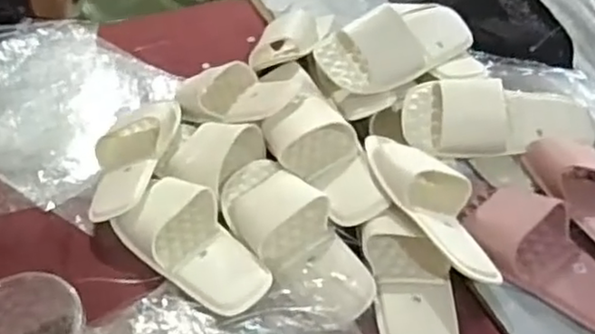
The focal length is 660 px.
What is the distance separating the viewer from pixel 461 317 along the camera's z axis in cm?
66.9

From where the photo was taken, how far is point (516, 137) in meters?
0.806

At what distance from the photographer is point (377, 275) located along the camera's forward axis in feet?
2.267

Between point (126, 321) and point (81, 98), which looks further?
point (81, 98)

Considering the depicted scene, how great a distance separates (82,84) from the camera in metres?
0.950

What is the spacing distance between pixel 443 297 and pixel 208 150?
1.059 ft

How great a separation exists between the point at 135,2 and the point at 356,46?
55.8cm

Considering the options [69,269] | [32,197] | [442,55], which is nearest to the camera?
[69,269]

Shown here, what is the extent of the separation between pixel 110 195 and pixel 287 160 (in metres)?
0.212

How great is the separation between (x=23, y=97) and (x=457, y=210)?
62.5cm

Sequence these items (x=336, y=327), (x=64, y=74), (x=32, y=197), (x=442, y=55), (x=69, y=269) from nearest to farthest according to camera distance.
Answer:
1. (x=336, y=327)
2. (x=69, y=269)
3. (x=32, y=197)
4. (x=442, y=55)
5. (x=64, y=74)

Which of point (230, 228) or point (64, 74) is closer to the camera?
point (230, 228)

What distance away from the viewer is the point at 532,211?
0.704 m

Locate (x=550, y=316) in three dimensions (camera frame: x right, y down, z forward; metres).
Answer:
(0.249, 0.148, 0.668)

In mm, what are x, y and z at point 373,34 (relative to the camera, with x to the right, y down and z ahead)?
(92, -162, 815)

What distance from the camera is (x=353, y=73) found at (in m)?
0.833

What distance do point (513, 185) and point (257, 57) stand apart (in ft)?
1.263

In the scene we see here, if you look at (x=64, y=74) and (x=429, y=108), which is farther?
(x=64, y=74)

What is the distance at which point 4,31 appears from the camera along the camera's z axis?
1.038m

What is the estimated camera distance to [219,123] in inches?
32.43

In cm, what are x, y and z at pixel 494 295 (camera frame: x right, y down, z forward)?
(20.1, 13.2, 68.9)

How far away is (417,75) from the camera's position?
841 mm

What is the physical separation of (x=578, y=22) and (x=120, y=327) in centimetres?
78.5
